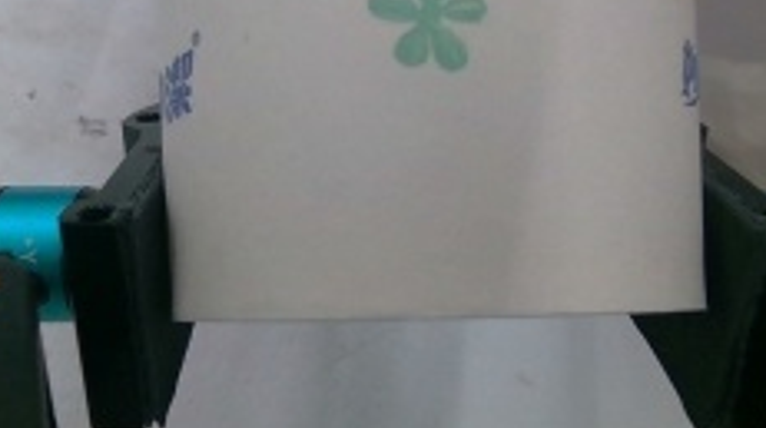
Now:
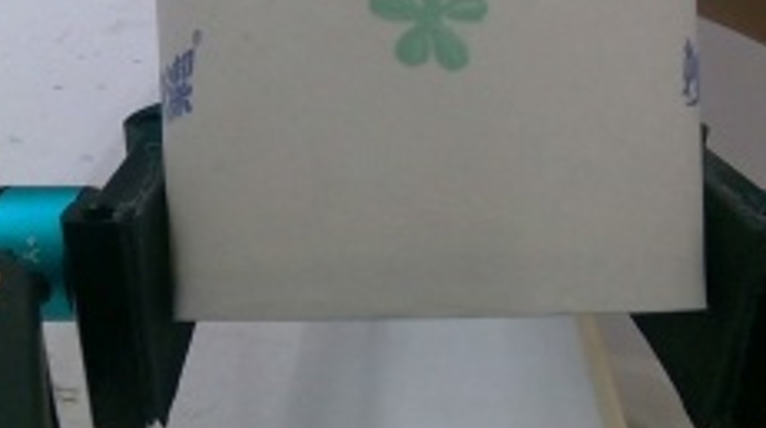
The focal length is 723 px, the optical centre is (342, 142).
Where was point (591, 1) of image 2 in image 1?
moved
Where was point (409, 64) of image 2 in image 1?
moved
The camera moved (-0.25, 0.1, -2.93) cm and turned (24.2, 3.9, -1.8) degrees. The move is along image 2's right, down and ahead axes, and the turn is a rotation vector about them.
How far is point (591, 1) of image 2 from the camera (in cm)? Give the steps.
In image 1: it moved, so can't triangulate
Estimated depth ≈ 7.8 cm
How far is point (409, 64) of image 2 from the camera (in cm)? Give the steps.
In image 1: it moved, so can't triangulate
Estimated depth ≈ 8.0 cm
